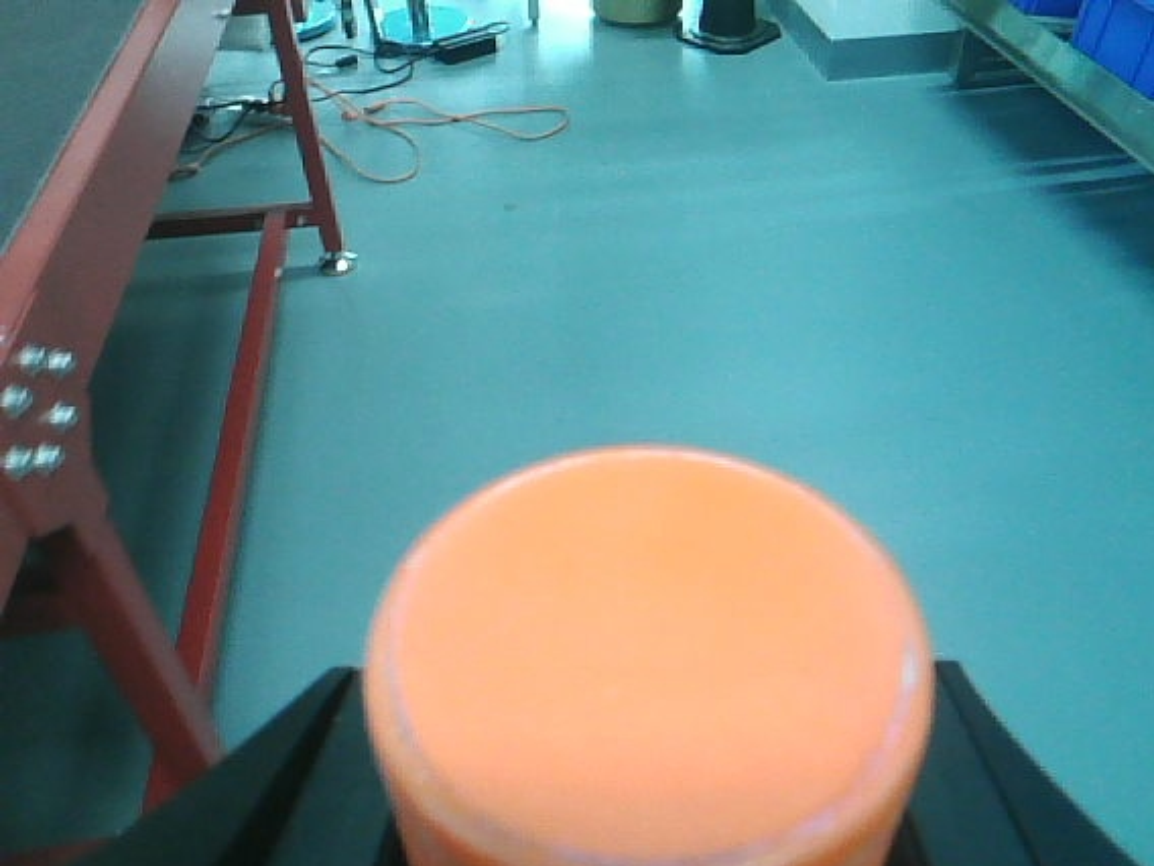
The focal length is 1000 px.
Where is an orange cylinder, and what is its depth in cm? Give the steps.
Location: (653, 653)
Edge pixels: (368, 711), (931, 711)
Size in the image = 931 - 368 = 563 px
Physical size ≈ 4.8 cm
Distance = focal length * physical size / size in the image = 1000 * 4.8 / 563 = 8.5 cm
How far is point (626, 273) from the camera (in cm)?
205.9
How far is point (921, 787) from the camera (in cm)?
9.7
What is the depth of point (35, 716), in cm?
130.5
